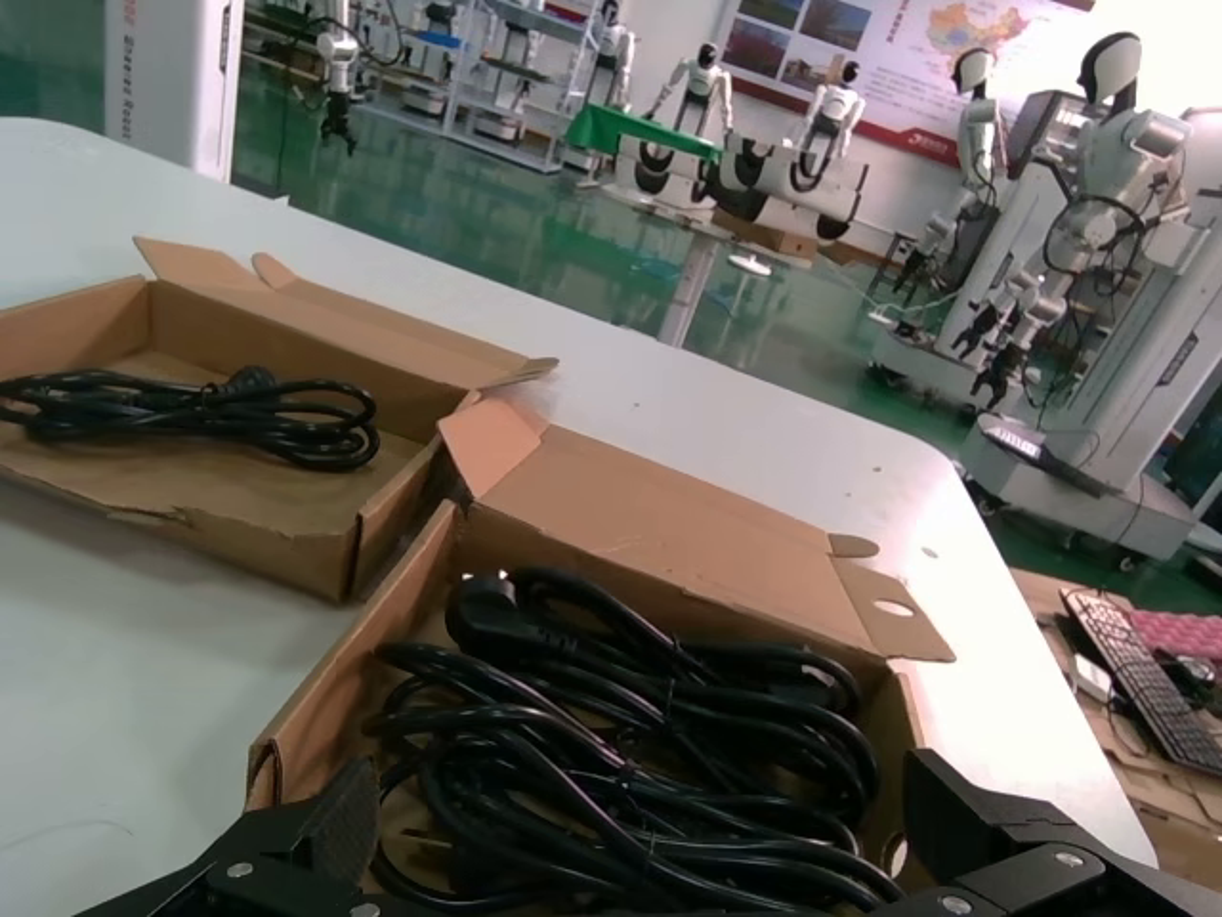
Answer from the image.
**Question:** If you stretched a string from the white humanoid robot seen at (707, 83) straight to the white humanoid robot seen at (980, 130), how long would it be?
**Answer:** ~2.134 metres

